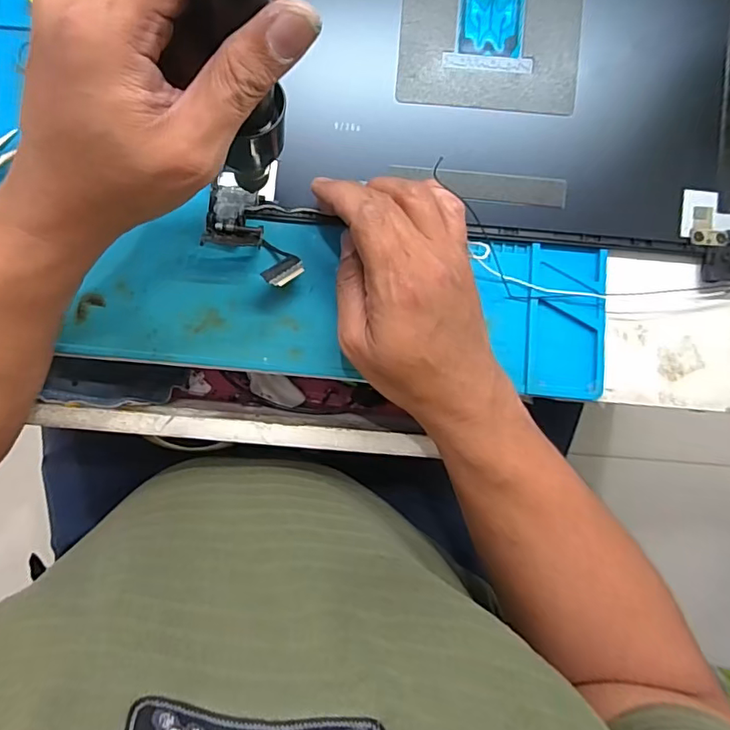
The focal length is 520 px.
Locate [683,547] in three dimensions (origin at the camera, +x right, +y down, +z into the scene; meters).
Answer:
(0.666, 0.367, 1.365)

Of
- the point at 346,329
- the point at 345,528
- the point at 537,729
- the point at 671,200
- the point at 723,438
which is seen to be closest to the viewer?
the point at 537,729

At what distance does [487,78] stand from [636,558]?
31.9 centimetres

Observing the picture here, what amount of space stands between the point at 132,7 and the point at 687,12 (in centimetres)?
38.6

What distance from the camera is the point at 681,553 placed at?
136.6 cm

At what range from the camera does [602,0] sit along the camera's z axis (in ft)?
1.151

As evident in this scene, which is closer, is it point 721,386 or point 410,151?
point 410,151

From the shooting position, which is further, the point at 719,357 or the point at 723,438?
the point at 723,438

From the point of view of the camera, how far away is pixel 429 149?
34.9cm

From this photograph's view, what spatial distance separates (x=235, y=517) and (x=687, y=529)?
1298 millimetres

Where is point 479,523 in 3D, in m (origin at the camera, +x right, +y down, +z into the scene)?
(0.066, 0.093, 0.368)

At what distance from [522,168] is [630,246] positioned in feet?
0.291

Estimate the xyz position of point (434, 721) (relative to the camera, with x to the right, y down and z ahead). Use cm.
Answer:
(2.2, 13.2, 23.7)

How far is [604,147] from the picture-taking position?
0.365 meters

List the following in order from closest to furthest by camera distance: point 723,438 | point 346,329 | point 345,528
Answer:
point 346,329 < point 345,528 < point 723,438

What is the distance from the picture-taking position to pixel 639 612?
0.369 meters

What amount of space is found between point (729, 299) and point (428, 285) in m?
0.238

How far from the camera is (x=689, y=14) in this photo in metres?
0.361

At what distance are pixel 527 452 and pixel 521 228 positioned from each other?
144 millimetres

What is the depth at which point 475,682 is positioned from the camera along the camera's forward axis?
0.260 meters

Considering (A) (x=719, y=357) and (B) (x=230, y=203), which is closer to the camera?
(B) (x=230, y=203)

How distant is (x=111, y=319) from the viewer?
0.333 metres

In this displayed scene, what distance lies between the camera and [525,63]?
1.142 ft
